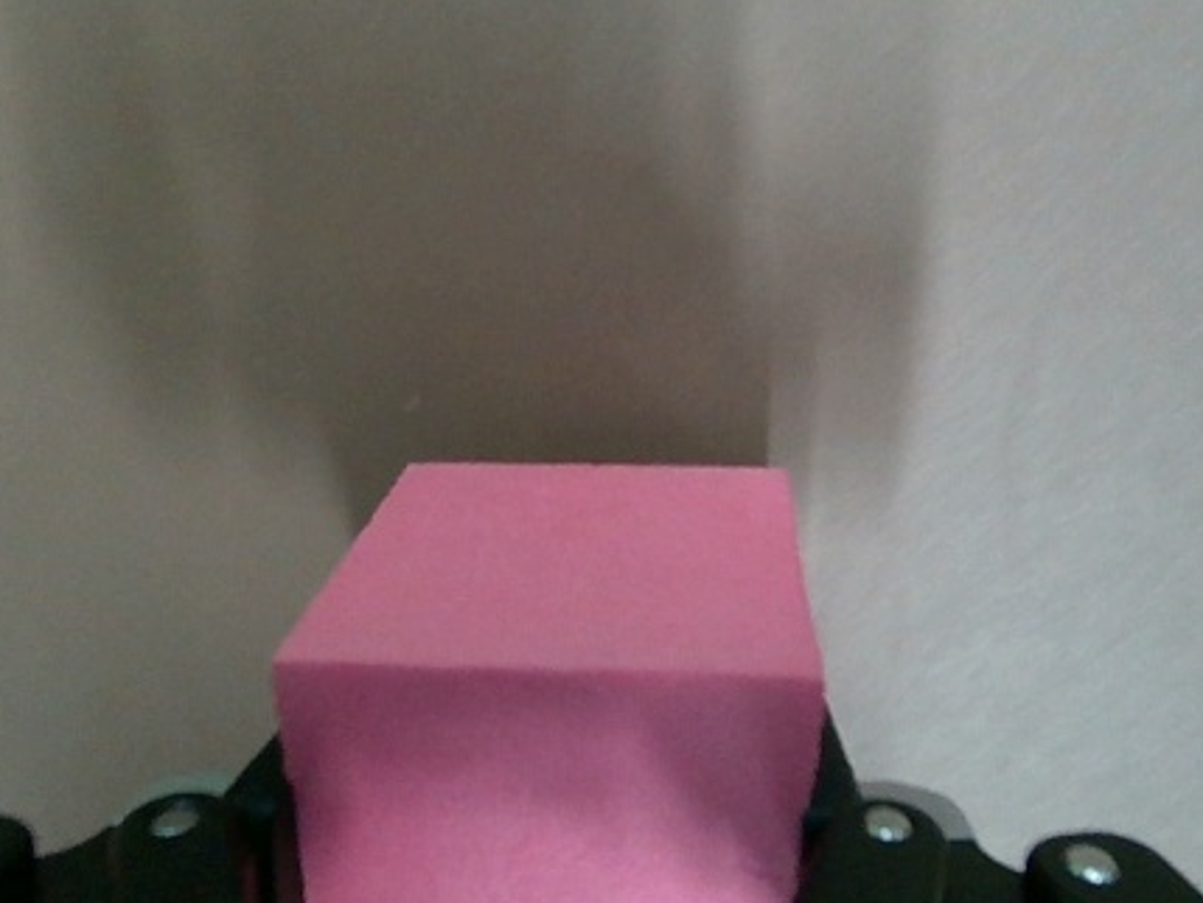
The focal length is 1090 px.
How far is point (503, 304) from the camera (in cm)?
17.9
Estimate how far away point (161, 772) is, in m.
0.209
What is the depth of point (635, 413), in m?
0.181
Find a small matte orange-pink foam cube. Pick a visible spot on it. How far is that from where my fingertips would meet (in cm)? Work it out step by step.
Where the fingertips would meet: pixel (571, 756), depth ≈ 16.4 cm
Small matte orange-pink foam cube: pixel (553, 677), depth ≈ 11.6 cm
Ahead = object depth − fingertip depth = 11.6 − 16.4 = -4.8 cm
Right of the fingertips ≈ 0.1 cm
Down from the fingertips ≈ -2.7 cm
Total distance = √(ahead² + right² + down²) = √((-4.8)² + 0.1² + (-2.7)²) = 5.5 cm
